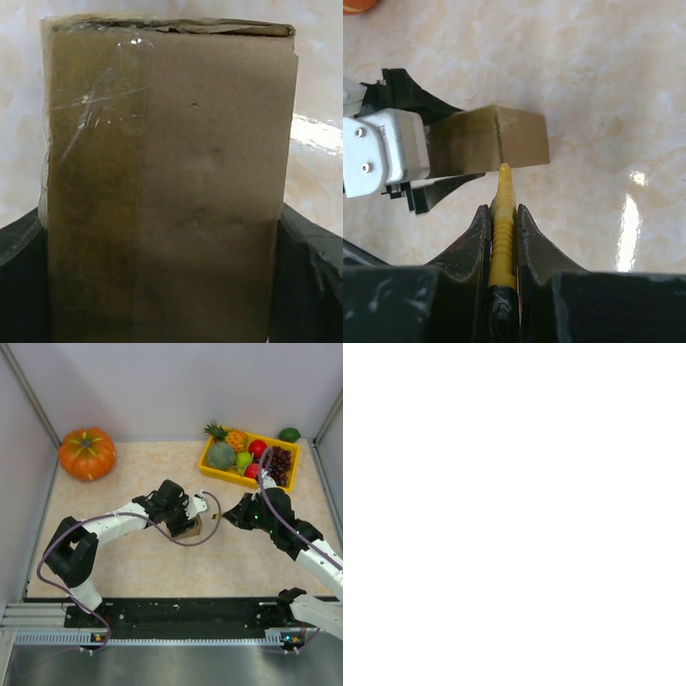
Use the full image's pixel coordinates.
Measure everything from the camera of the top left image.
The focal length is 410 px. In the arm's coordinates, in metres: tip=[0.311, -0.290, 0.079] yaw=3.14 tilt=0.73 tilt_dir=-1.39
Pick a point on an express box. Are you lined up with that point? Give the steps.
Express box: pixel (208, 207)
Where the gripper would land, going straight down: (162, 198)
Gap right in the image: about 0.019 m
Gap up in the image: about 0.011 m (measured parallel to the ground, though from here the point appears below the landing spot)
Image right, in the arm's axes = (cos(yaw), sin(yaw)) = (cos(3.14), sin(3.14)) = (-1.000, 0.002)
Image up, in the arm's axes = (-sin(yaw), cos(yaw)) = (-0.002, -1.000)
Move = gap right * image right + gap up * image up = 0.019 * (-1.000, 0.002) + 0.011 * (-0.002, -1.000) = (-0.019, -0.011) m
New position = tip + move = (0.311, -0.290) + (-0.019, -0.011) = (0.292, -0.301) m
Length of the move = sqrt((-0.019)^2 + (-0.011)^2) = 0.022 m
Lined up (within 0.02 m)? 0.022 >= 0.02, so no
